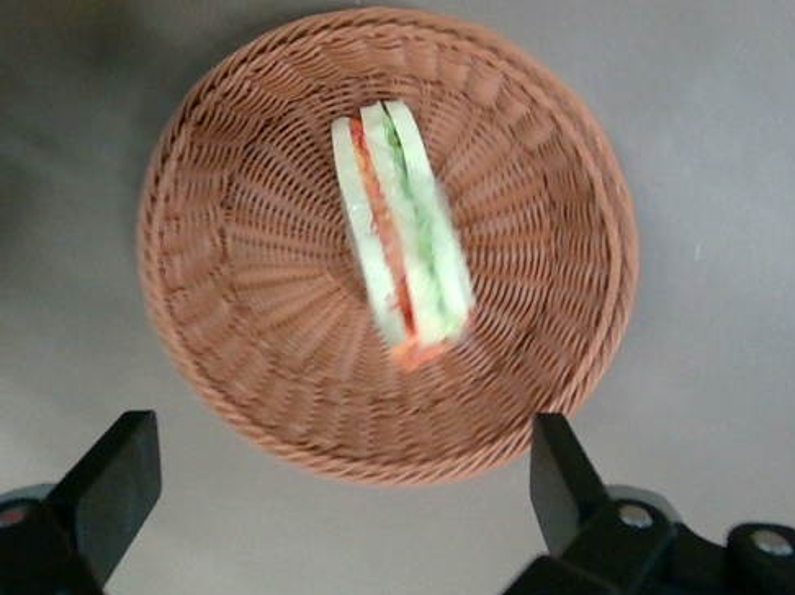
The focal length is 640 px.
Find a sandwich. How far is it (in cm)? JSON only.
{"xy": [409, 249], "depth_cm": 31.4}
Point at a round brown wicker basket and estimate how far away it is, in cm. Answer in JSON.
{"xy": [256, 299], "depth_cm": 42.6}
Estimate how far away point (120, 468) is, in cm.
12.6
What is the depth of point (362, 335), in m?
0.42
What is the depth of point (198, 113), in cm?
35.4
